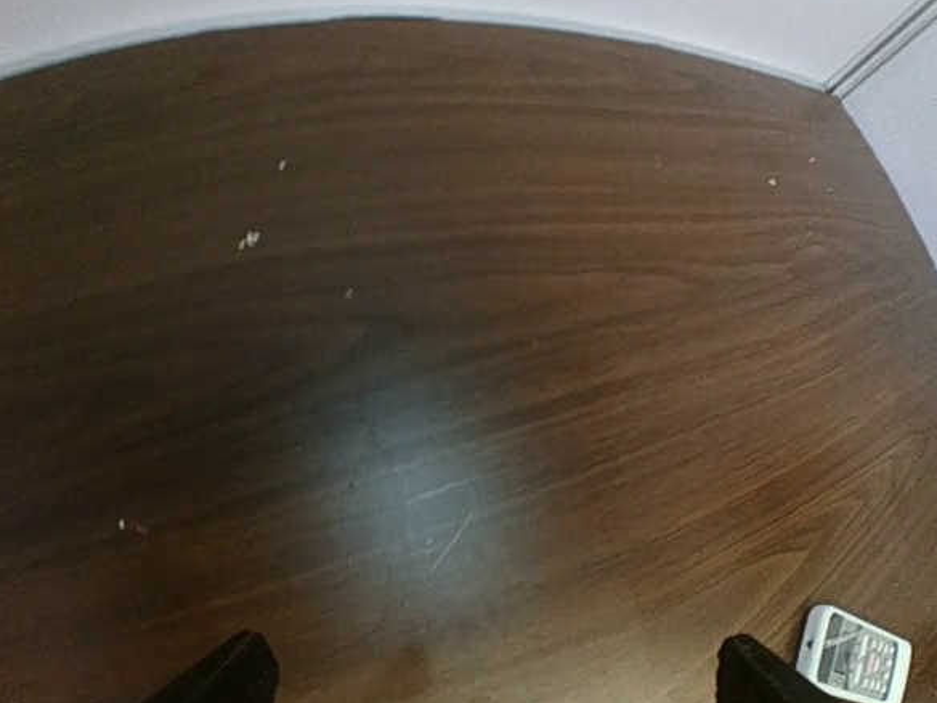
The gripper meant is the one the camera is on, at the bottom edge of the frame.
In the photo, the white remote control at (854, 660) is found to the right of the gripper.
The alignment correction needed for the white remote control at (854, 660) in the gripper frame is 0.234 metres to the right and 0.180 metres down.
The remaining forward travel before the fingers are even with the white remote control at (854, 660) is 0.109 metres.
